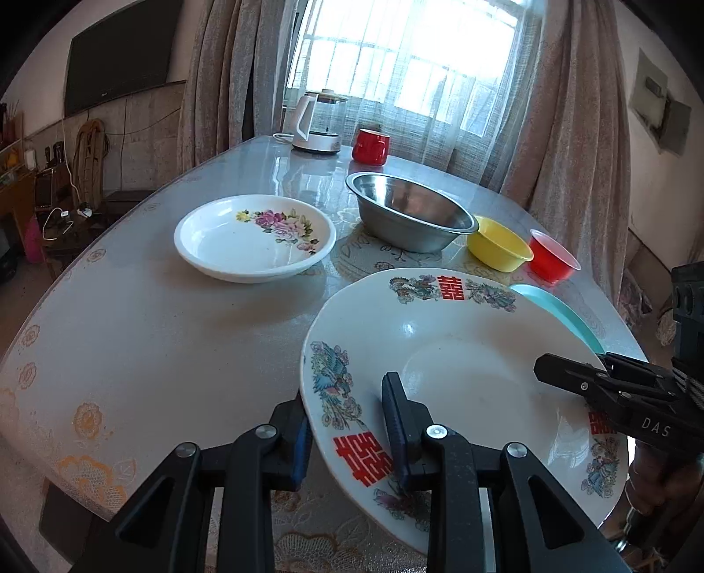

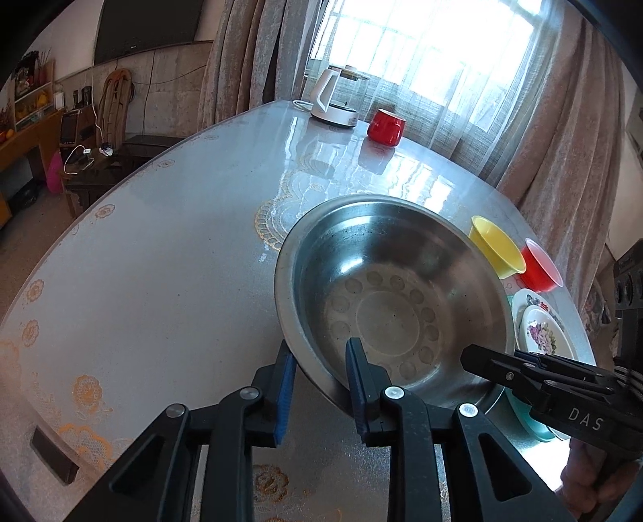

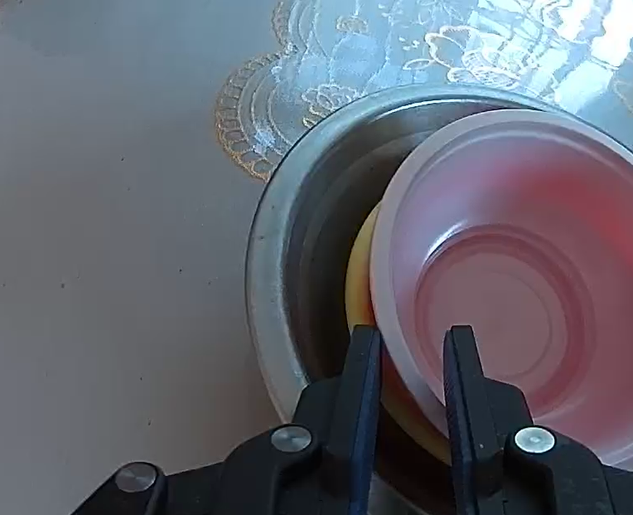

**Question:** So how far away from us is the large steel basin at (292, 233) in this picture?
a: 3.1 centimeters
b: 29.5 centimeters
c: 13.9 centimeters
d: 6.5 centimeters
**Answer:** c

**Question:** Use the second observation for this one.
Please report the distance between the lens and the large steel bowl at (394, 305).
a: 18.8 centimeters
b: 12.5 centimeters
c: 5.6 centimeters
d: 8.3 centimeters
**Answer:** a

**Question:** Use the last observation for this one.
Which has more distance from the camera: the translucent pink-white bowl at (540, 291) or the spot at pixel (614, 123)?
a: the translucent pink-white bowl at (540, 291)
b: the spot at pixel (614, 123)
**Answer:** b

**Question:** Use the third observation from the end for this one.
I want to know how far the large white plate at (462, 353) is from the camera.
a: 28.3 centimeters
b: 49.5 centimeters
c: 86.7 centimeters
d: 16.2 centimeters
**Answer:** d

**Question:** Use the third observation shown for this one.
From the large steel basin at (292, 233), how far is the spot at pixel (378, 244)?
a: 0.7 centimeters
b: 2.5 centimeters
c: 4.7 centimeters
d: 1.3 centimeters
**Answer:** b

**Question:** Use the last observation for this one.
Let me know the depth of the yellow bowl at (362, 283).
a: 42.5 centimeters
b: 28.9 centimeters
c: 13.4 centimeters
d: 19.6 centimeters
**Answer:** c

